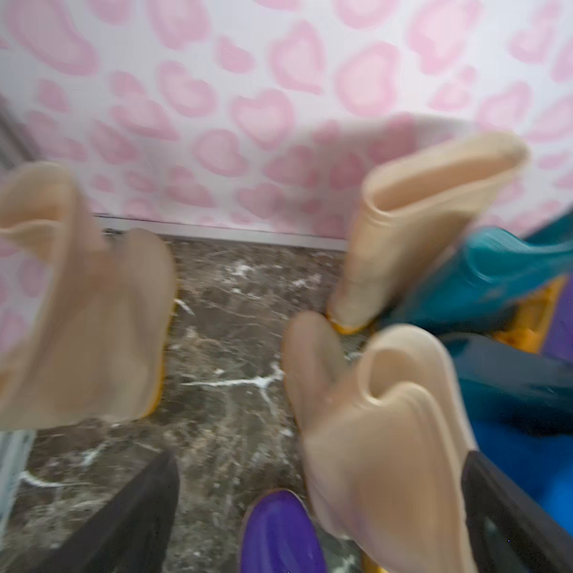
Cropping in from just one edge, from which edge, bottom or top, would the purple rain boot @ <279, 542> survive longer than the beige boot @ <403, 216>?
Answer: Top
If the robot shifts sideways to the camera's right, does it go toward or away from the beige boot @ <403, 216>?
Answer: Toward
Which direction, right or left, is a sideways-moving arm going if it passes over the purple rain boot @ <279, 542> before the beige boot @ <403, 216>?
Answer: Right
